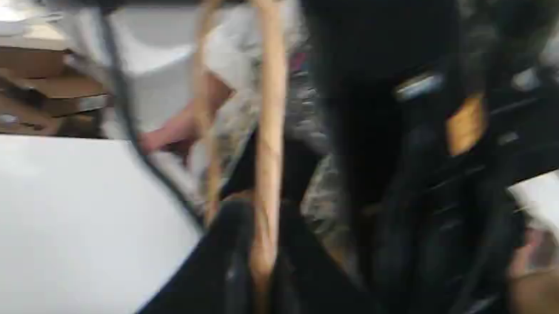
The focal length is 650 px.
how far apart pixel x=98, y=131 and pixel x=214, y=304
Measure in inches. Roughly is fine.
Answer:
Just about 142 inches.
how far apart pixel x=14, y=74 and pixel x=497, y=35
Measure in inches. Roughly is fine.
Answer:
Just about 128 inches.
how far apart pixel x=234, y=205 and pixel x=34, y=260
Measure in inches. Roughly is fine.
Answer:
Just about 26 inches.
Find the depth of pixel x=214, y=304. Measure in inches. Roughly is fine.
Answer:
About 3 inches.
Tell me whether pixel x=14, y=74 is closer to the camera than pixel x=95, y=257.
Answer:
no
Compute the depth of pixel x=98, y=131 in camera coordinates. Measure in inches. Roughly is fine.
Answer:
Pixel x=98, y=131 sits about 140 inches away.
Distance of pixel x=34, y=260 from the lens? Measure in inches. Roughly is fine.
Answer:
Approximately 28 inches.
camera distance: pixel x=234, y=205 less than pixel x=497, y=35?
Answer:
yes
